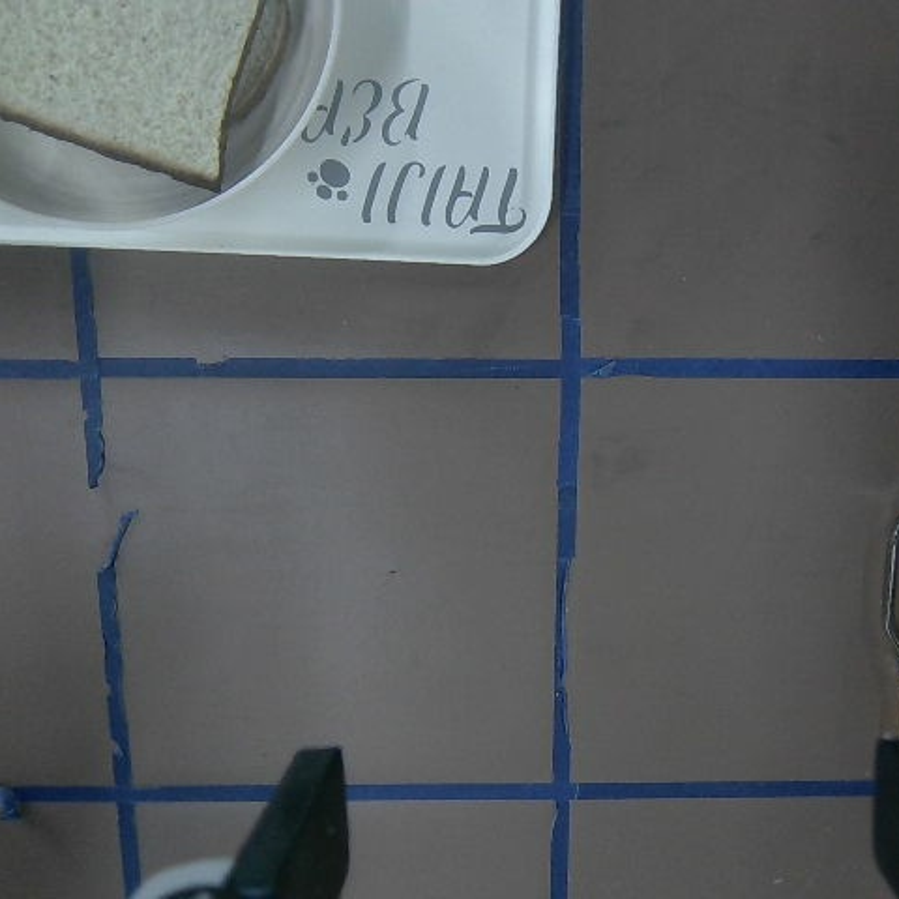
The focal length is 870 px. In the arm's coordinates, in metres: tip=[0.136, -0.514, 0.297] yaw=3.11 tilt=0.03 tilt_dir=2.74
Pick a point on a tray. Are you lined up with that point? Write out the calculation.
Tray: pixel (420, 158)
Going straight down, the gripper lands at: (550, 491)
Error right in the picture ≈ -0.060 m
Error up in the picture ≈ 0.168 m
Picture right, in the arm's axes = (cos(yaw), sin(yaw)) = (cos(3.11), sin(3.11)) = (-1.000, 0.032)
Picture up, in the arm's axes = (-sin(yaw), cos(yaw)) = (-0.032, -1.000)
Move = error right * picture right + error up * picture up = -0.060 * (-1.000, 0.032) + 0.168 * (-0.032, -1.000) = (0.055, -0.170) m
New position = tip + move = (0.136, -0.514) + (0.055, -0.170) = (0.191, -0.684) m
Distance to move = sqrt(0.055^2 + (-0.170)^2) = 0.179 m
Lined up (within 0.02 m)? 0.179 >= 0.02, so no
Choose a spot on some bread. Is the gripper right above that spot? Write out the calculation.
Bread: pixel (130, 79)
Going straight down, the gripper lands at: (550, 491)
Error right in the picture ≈ -0.178 m
Error up in the picture ≈ 0.193 m
Picture right, in the arm's axes = (cos(yaw), sin(yaw)) = (cos(3.11), sin(3.11)) = (-1.000, 0.032)
Picture up, in the arm's axes = (-sin(yaw), cos(yaw)) = (-0.032, -1.000)
Move = error right * picture right + error up * picture up = -0.178 * (-1.000, 0.032) + 0.193 * (-0.032, -1.000) = (0.172, -0.199) m
New position = tip + move = (0.136, -0.514) + (0.172, -0.199) = (0.308, -0.713) m
Distance to move = sqrt(0.172^2 + (-0.199)^2) = 0.263 m
Lined up (within 0.02 m)? 0.263 >= 0.02, so no
